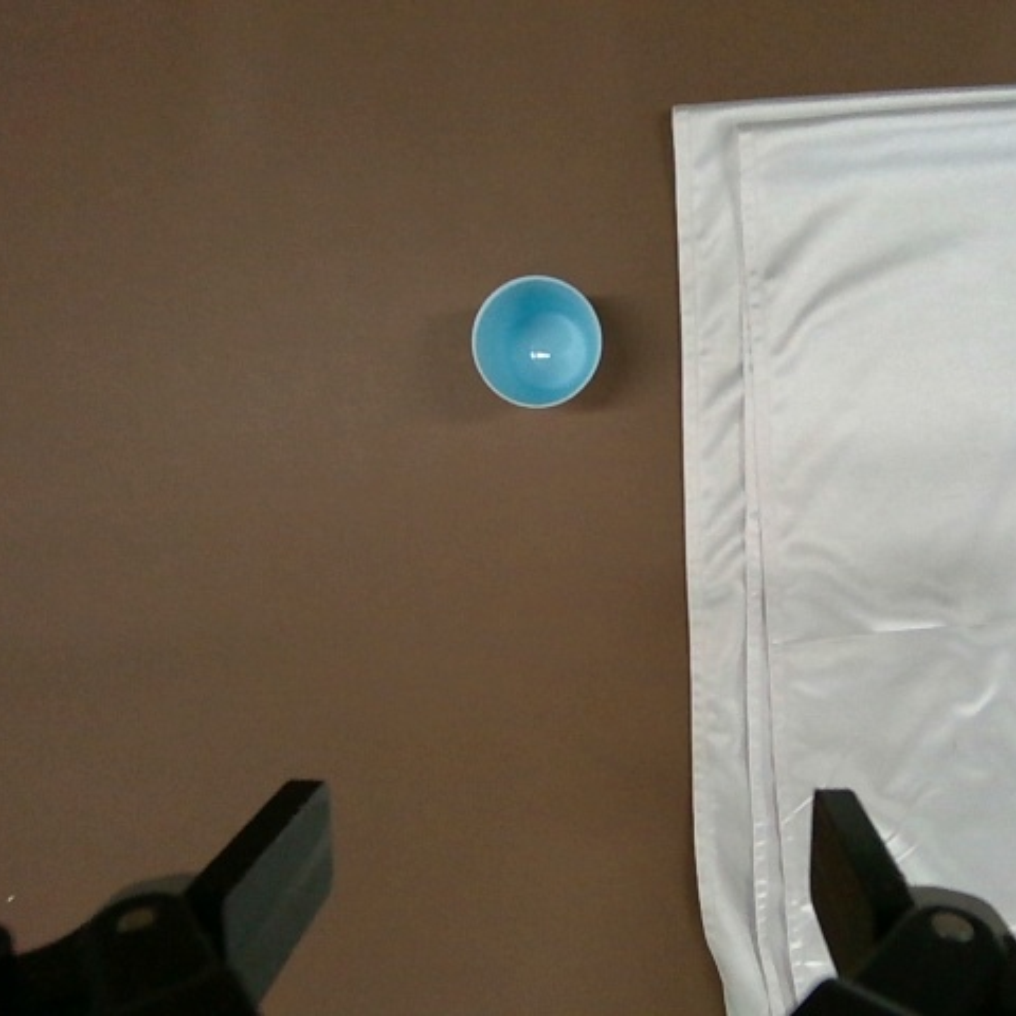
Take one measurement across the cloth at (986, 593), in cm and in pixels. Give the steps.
Actual size ≈ 58.0 cm
Endpoints: (985, 88), (988, 897)
Size in the image = √((988 − 985)² + (897 − 88)²) = 809 px
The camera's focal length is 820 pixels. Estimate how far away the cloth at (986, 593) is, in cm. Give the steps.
Distance = focal length × actual size / size in the image = 820 × 58.0 / 809 = 58.8 cm
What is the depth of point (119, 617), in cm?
58.4
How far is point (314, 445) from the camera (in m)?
0.570
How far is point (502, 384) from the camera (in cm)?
53.2
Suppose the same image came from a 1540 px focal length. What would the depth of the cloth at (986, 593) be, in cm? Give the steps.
Distance = focal length × actual size / size in the image = 1540 × 58.0 / 809 = 110.4 cm
